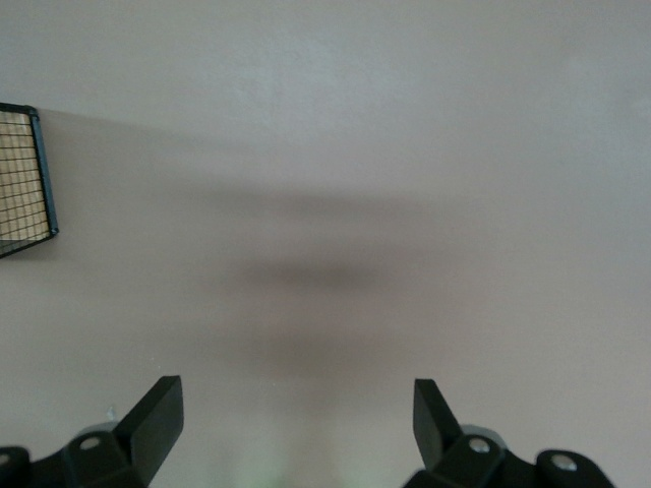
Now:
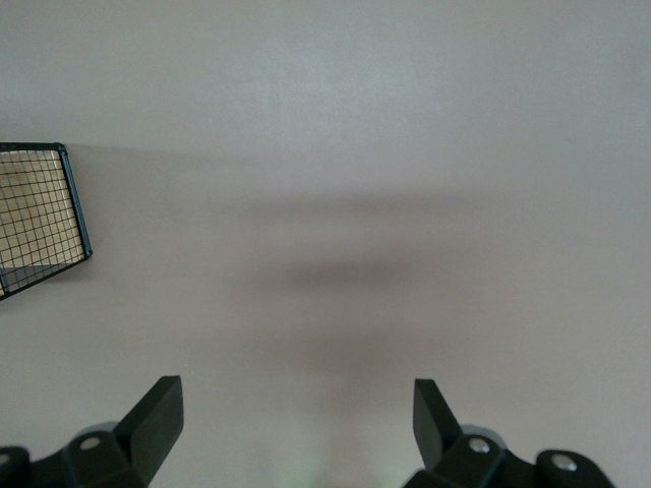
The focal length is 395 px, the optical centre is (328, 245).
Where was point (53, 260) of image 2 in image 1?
[14, 236]
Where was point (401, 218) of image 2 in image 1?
[393, 222]
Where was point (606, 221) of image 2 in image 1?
[585, 243]
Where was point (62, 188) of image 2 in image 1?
[30, 157]
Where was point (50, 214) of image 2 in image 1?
[15, 184]
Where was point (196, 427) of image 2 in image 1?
hidden
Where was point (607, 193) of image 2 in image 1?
[589, 217]
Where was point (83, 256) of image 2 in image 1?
[49, 234]
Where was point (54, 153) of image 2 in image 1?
[24, 116]
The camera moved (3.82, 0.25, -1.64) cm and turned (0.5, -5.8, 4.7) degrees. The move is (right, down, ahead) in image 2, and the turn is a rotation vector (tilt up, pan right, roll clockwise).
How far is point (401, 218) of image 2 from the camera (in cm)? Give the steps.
In image 1: (393, 222)
Lens distortion: small
Corrected for the turn = (393, 222) rotated by (-0.5, 5.8, -4.7) degrees = (433, 218)
Disparity in x = 433 - 401 = 32 px
Pixels from centre = 433 - 328 = 105 px
Depth = (focal length * move right - pixels from centre * move ahead) / disparity = (395 * 3.82 - 105 * (-1.64)) / 32 = (1508.9 - (-172.2)) / 32 = 1681.1 / 32 = 52.5 cm
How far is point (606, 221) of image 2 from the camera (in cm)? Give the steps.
In image 1: (585, 243)
Lens distortion: small
Corrected for the turn = (585, 243) rotated by (-0.5, 5.8, -4.7) degrees = (645, 222)
Disparity in x = 645 - 606 = 39 px
Pixels from centre = 645 - 328 = 317 px
Depth = (focal length * move right - pixels from centre * move ahead) / disparity = (395 * 3.82 - 317 * (-1.64)) / 39 = (1508.9 - (-519.88)) / 39 = 2028.78 / 39 = 52.0 cm
